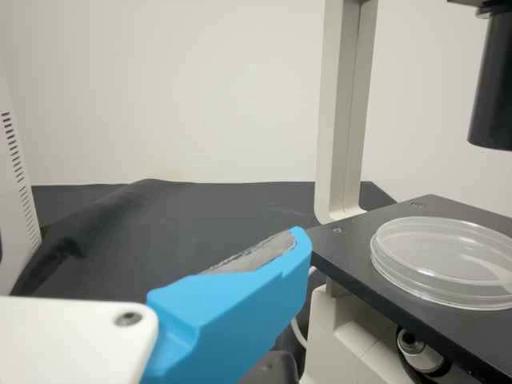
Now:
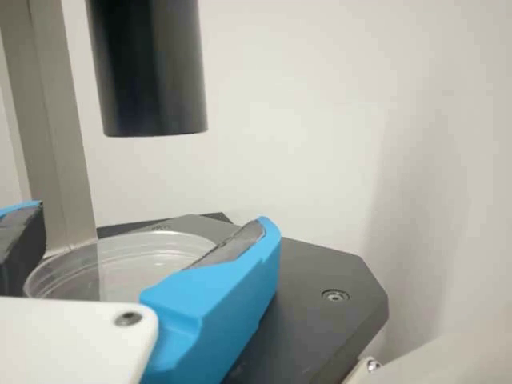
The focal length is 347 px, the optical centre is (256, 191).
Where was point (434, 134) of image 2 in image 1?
out of view
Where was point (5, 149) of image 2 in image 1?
[198, 152]
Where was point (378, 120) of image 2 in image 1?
out of view
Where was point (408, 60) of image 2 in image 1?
out of view
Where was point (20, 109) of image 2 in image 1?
[335, 146]
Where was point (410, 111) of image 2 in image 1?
out of view
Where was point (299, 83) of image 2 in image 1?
hidden
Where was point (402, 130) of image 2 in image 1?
out of view
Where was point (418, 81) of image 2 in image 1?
out of view
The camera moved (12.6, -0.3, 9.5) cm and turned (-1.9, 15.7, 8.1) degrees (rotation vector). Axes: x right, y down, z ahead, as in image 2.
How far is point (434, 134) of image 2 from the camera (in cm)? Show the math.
Match in image 1: out of view, so can't triangulate
Depth by eye ≈ 56.6 cm
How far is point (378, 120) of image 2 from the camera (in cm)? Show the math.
Match in image 1: out of view, so can't triangulate
Depth by eye ≈ 57.8 cm
